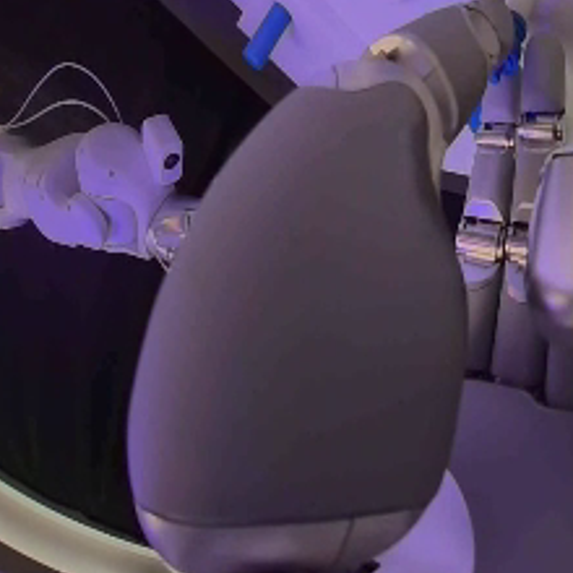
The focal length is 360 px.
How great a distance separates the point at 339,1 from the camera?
172mm

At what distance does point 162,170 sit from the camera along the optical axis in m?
0.350

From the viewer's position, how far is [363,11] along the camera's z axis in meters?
0.165

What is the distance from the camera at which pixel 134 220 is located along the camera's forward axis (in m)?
0.374

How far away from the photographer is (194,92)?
87.2 centimetres

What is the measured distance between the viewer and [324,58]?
0.241 m

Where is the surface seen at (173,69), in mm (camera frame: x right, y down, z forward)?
(-309, -402, 827)

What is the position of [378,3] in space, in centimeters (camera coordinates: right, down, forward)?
(3.9, -11.1, 14.8)

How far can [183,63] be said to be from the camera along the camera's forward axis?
82.3cm

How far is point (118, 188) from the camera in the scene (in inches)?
13.83

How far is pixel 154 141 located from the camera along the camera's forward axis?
344mm
